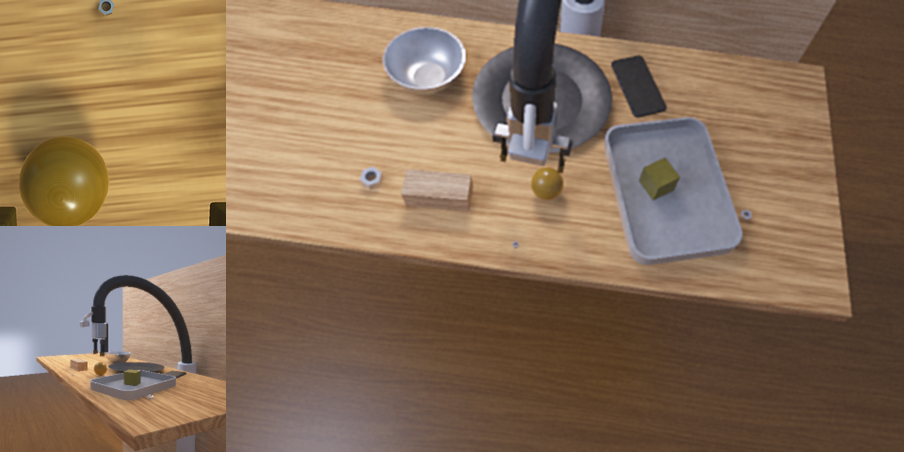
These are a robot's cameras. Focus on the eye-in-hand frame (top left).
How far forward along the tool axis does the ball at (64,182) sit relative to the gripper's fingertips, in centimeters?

2.8 centimeters.

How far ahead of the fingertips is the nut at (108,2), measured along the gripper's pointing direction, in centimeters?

8.0 centimeters.

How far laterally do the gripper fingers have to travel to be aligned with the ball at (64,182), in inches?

Left: 0.9 inches.

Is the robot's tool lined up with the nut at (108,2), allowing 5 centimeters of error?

No.

